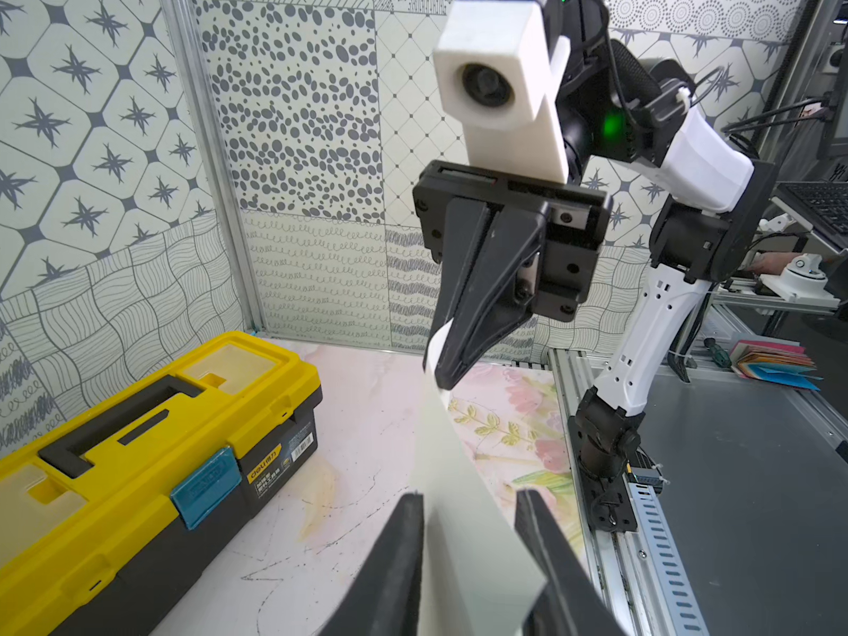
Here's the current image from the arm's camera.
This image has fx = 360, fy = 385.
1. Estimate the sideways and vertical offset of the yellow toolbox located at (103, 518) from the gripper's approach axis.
32.0 cm left, 20.6 cm down
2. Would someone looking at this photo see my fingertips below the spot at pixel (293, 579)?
no
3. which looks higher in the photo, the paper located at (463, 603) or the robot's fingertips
the robot's fingertips
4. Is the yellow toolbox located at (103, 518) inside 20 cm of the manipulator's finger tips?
no
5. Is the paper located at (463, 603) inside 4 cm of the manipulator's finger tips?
yes
